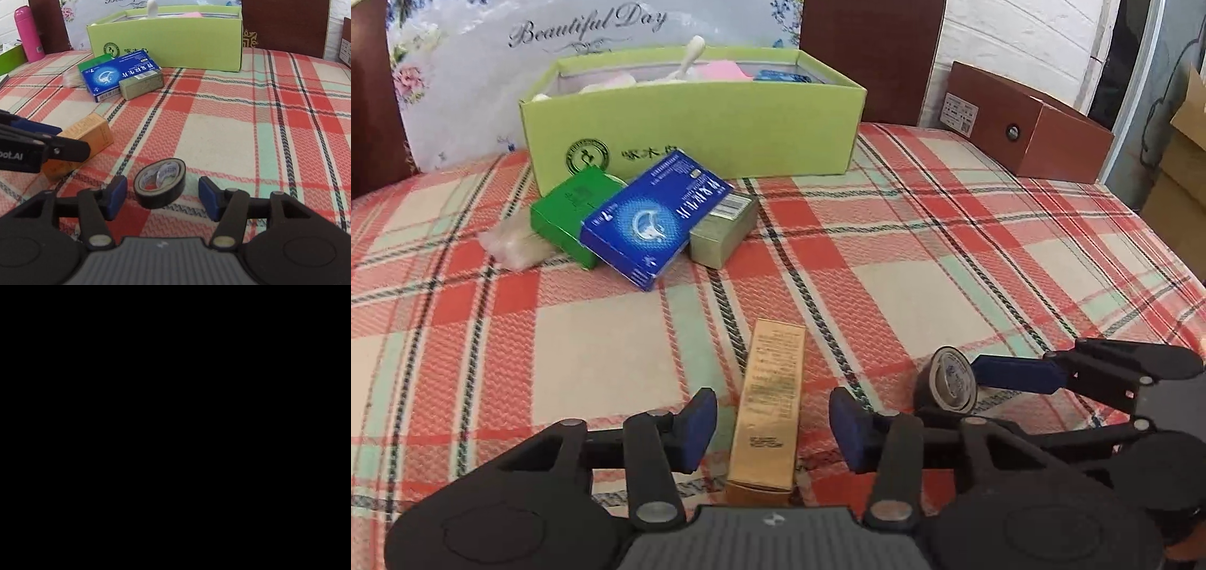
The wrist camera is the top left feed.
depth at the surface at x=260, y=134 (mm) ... 215
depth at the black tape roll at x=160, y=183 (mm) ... 150
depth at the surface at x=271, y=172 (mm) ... 177
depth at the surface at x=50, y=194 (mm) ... 81
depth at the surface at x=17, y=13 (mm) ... 413
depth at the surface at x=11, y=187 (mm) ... 170
